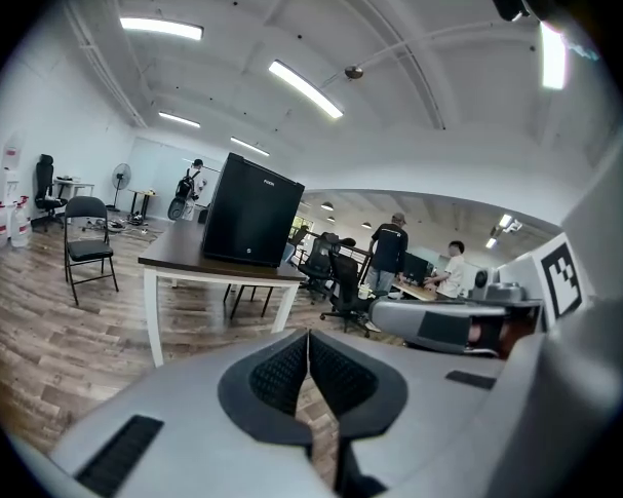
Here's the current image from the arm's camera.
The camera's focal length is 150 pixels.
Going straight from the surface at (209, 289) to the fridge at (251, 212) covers 1.58m.
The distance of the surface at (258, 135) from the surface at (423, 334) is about 6.11m.
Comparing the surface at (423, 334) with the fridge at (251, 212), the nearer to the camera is the surface at (423, 334).
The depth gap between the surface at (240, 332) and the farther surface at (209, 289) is 0.46m.
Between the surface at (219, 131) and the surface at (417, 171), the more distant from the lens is the surface at (219, 131).
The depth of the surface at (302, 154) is 4.92m.
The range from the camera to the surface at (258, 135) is 4.40m.
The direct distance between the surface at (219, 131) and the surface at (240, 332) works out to 5.77m.
